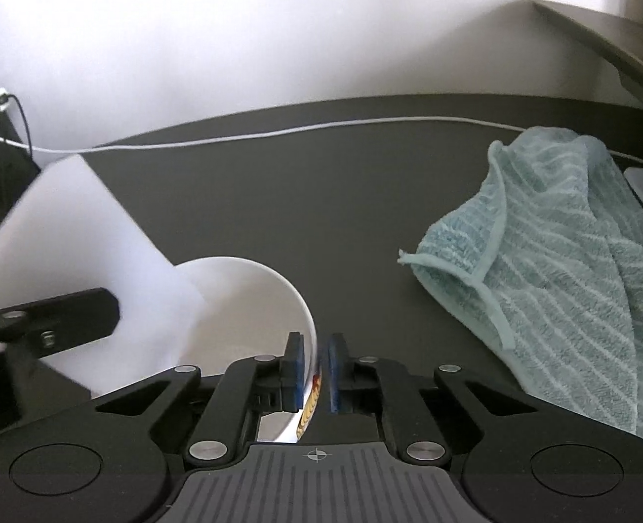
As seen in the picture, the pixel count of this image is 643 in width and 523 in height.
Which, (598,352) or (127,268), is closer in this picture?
(127,268)

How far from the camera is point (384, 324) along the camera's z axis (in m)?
0.21

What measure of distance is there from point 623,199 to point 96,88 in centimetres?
62.6

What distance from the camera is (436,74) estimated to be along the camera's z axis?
374 mm

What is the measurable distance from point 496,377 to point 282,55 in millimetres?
387

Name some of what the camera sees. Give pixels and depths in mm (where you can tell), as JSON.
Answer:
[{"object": "sponge", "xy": [81, 265], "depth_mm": 116}, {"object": "crumpled teal striped towel", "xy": [570, 275], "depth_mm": 193}, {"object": "white bowl", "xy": [254, 304], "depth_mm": 165}, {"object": "white cable", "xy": [313, 125]}]

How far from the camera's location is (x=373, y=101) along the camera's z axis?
0.40 meters

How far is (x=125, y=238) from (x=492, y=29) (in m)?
0.42

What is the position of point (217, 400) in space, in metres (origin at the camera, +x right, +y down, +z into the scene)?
(-0.024, 0.031, 0.076)

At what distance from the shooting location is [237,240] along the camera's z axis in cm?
27.7

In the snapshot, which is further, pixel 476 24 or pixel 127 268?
pixel 476 24

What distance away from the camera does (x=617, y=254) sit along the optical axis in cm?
17.3

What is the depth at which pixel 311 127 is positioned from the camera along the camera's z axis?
0.37m

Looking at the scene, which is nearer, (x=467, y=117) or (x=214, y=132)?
(x=467, y=117)

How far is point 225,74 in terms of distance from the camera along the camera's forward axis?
392 mm

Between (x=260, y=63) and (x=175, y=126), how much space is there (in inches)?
6.13

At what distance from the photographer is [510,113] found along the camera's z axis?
0.34 m

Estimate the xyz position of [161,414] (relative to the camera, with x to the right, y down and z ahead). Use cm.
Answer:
(-3.3, 3.1, 6.5)
